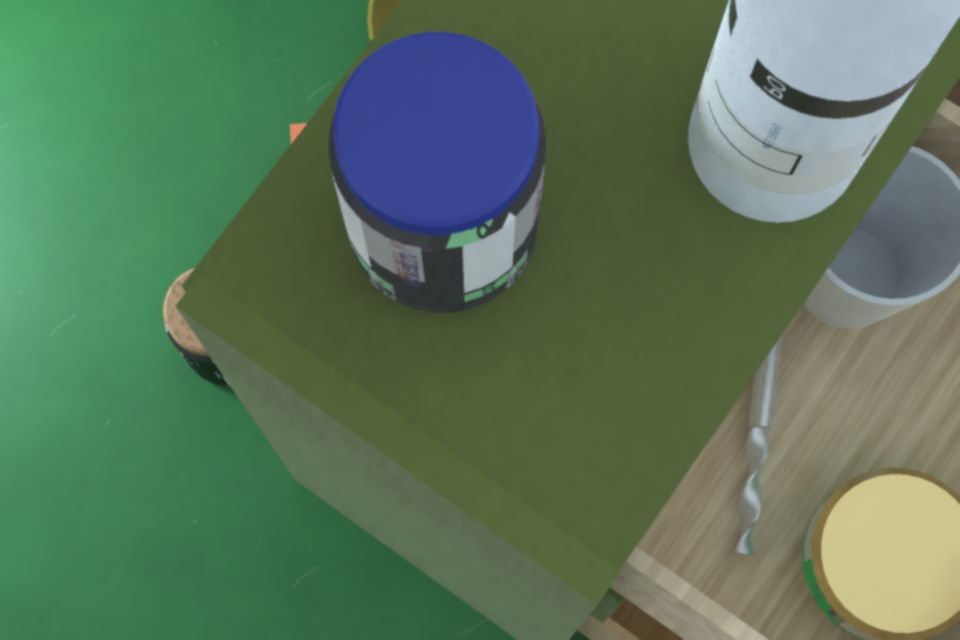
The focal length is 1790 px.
- Figure out whether the cup near <895, 248> or the jar near <439, 170> is nearer the camera.
= jar
- Figure out whether pixel <762, 185> or pixel <664, 545> is nearer the camera.
= pixel <762, 185>
- Figure out whether the can near <886, 555> or pixel <415, 126> is nearer the camera.
= pixel <415, 126>
- Figure out whether pixel <813, 215> or pixel <817, 605> is nearer the camera.
= pixel <813, 215>
- how far between the jar near <439, 170> and the cup near <895, 248>
Answer in inches. Leave out the unit.
= 14
- Could you estimate how far pixel <501, 26> is from the camera in inches? Leave out the unit.
= 31
